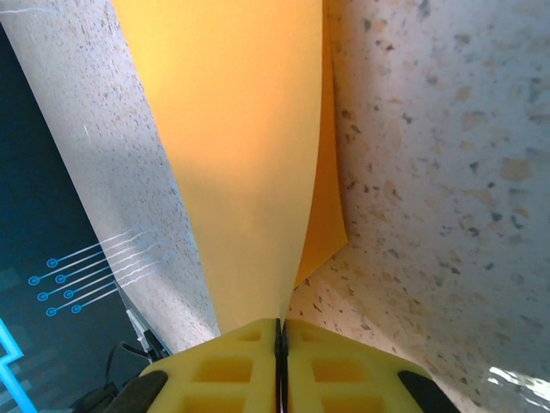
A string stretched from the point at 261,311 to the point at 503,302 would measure 8.6 centimeters.
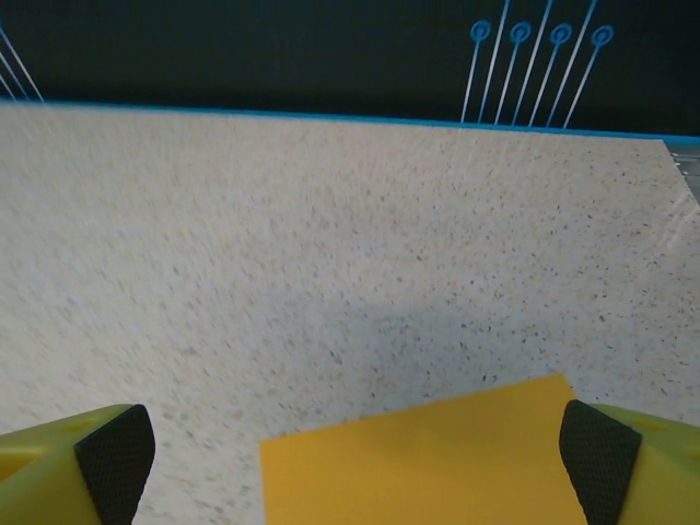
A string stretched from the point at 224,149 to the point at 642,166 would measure 40.9 centimeters.
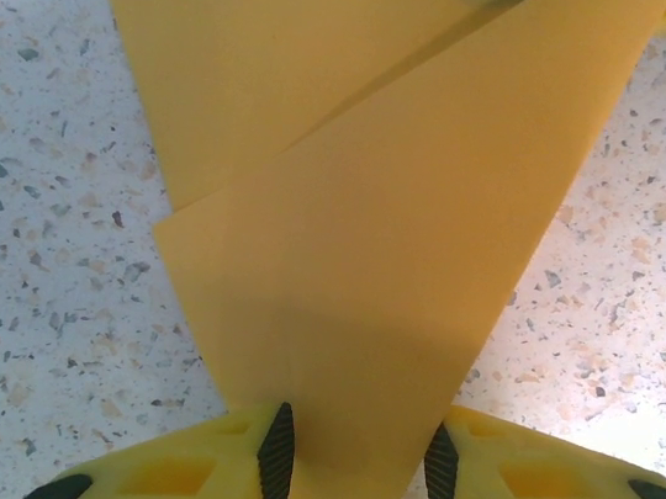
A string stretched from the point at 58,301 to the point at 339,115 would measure 7.3 centimeters.
